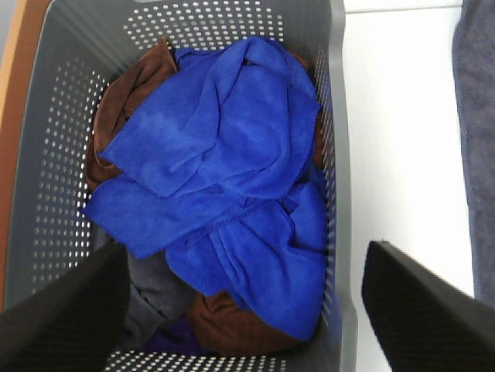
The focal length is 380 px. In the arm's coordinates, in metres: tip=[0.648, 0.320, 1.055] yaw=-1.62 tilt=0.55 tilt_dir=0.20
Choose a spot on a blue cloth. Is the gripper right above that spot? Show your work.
Blue cloth: pixel (223, 178)
Where the gripper would land: (280, 246)
Offset right in the picture ≈ -0.057 m
Offset up in the picture ≈ 0.067 m
Picture right, in the arm's axes = (cos(yaw), sin(yaw)) = (cos(-1.62), sin(-1.62)) = (-0.049, -0.999)
Picture up, in the arm's axes = (-sin(yaw), cos(yaw)) = (0.999, -0.049)
Move = offset right · picture right + offset up · picture up = -0.057 · (-0.049, -0.999) + 0.067 · (0.999, -0.049) = (0.070, 0.054) m
New position = tip + move = (0.648, 0.320) + (0.070, 0.054) = (0.718, 0.374) m
Length of the move = √(0.070² + 0.054²) = 0.088 m
Lined up (within 0.02 m)? 0.088 ≥ 0.02, so no
